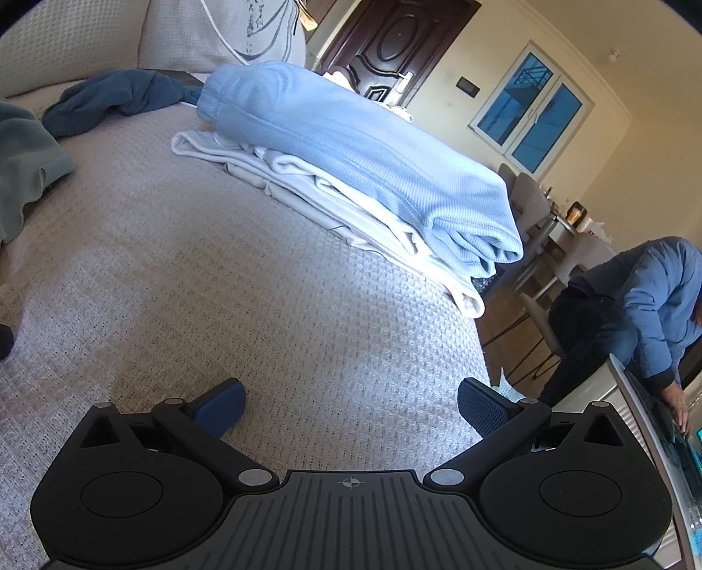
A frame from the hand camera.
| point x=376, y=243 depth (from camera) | 26.8 cm. |
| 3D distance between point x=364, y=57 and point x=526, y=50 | 177.1 cm. |
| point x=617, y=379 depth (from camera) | 46.4 cm. |
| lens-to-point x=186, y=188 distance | 21.5 cm. |
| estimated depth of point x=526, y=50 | 234.9 cm. |
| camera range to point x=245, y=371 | 14.7 cm. |
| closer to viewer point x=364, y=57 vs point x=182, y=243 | Point x=182, y=243. |
